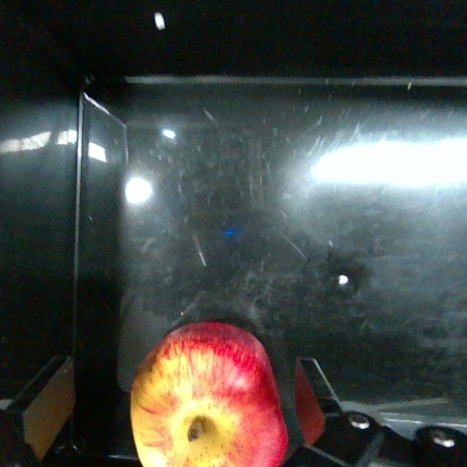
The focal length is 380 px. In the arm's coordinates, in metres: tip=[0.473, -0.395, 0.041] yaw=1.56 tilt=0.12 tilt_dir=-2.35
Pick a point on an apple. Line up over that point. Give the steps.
Apple: pixel (203, 398)
Going straight down, the gripper lands at: (184, 380)
Gap right in the picture ~ 0.010 m
Gap up in the picture ~ 0.001 m
Picture right, in the arm's axes = (cos(yaw), sin(yaw)) = (cos(1.56), sin(1.56)) = (0.011, 1.000)
Picture up, in the arm's axes = (-sin(yaw), cos(yaw)) = (-1.000, 0.011)
Move = gap right * picture right + gap up * picture up = 0.010 * (0.011, 1.000) + 0.001 * (-1.000, 0.011) = (-0.001, 0.010) m
New position = tip + move = (0.473, -0.395) + (-0.001, 0.010) = (0.472, -0.385) m
Length of the move = sqrt((-0.001)**2 + 0.010**2) = 0.010 m
Lined up to begin with (within 0.02 m)? 0.010 < 0.02, so yes
